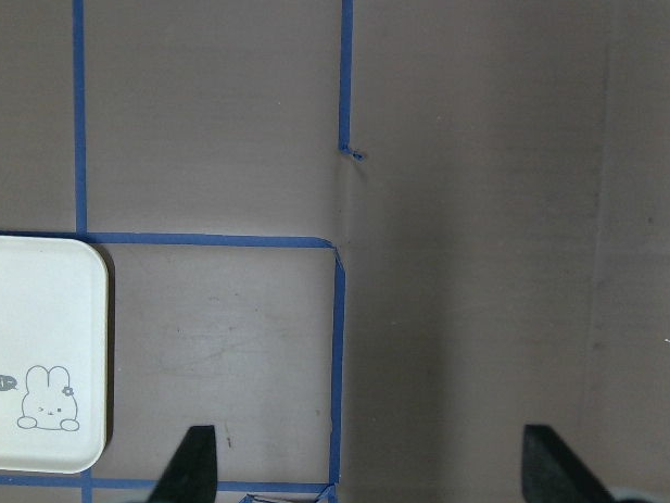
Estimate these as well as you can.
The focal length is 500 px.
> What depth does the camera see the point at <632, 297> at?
That's 0.475 metres.
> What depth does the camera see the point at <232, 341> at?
That's 0.476 metres.
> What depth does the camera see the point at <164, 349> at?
That's 0.477 metres.
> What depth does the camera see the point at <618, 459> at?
That's 0.489 metres.
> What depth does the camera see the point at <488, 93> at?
That's 0.458 metres.
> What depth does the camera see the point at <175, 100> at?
That's 0.457 metres.
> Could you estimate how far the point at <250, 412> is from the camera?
It's 0.482 metres away.
